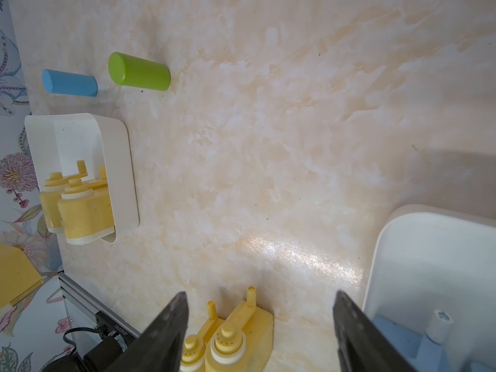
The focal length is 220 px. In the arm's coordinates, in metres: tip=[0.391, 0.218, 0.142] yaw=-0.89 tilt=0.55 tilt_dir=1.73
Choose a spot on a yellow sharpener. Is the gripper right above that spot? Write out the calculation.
Yellow sharpener: at (195, 344)
Spot straight below the gripper: (325, 216)
Error right in the image ≈ -0.123 m
Error up in the image ≈ -0.146 m
Image right, in the arm's axes = (cos(yaw), sin(yaw)) = (cos(-0.89), sin(-0.89)) = (0.629, -0.777)
Image up, in the arm's axes = (-sin(yaw), cos(yaw)) = (0.777, 0.629)
Move = error right · image right + error up · image up = -0.123 · (0.629, -0.777) + (-0.146) · (0.777, 0.629) = (-0.191, 0.004) m
Goal = tip + move = (0.391, 0.218) + (-0.191, 0.004) = (0.200, 0.222) m
Distance to move = √((-0.191)² + 0.004²) = 0.191 m
Lined up (within 0.02 m)? 0.191 ≥ 0.02, so no
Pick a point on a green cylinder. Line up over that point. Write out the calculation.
Green cylinder: at (133, 71)
Spot straight below the gripper: (325, 216)
Error right in the image ≈ -0.197 m
Error up in the image ≈ 0.134 m
Image right, in the arm's axes = (cos(yaw), sin(yaw)) = (cos(-0.89), sin(-0.89)) = (0.629, -0.777)
Image up, in the arm's axes = (-sin(yaw), cos(yaw)) = (0.777, 0.629)
Move = error right · image right + error up · image up = -0.197 · (0.629, -0.777) + 0.134 · (0.777, 0.629) = (-0.020, 0.237) m
Goal = tip + move = (0.391, 0.218) + (-0.020, 0.237) = (0.371, 0.455) m
Distance to move = √((-0.020)² + 0.237²) = 0.238 m
Lined up to begin with (within 0.02 m)? 0.238 ≥ 0.02, so no
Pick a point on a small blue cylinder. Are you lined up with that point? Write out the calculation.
Small blue cylinder: at (67, 83)
Spot straight below the gripper: (325, 216)
Error right in the image ≈ -0.366 m
Error up in the image ≈ 0.141 m
Image right, in the arm's axes = (cos(yaw), sin(yaw)) = (cos(-0.89), sin(-0.89)) = (0.629, -0.777)
Image up, in the arm's axes = (-sin(yaw), cos(yaw)) = (0.777, 0.629)
Move = error right · image right + error up · image up = -0.366 · (0.629, -0.777) + 0.141 · (0.777, 0.629) = (-0.121, 0.373) m
Goal = tip + move = (0.391, 0.218) + (-0.121, 0.373) = (0.270, 0.591) m
Distance to move = √((-0.121)² + 0.373²) = 0.392 m
Lined up (within 0.02 m)? 0.392 ≥ 0.02, so no
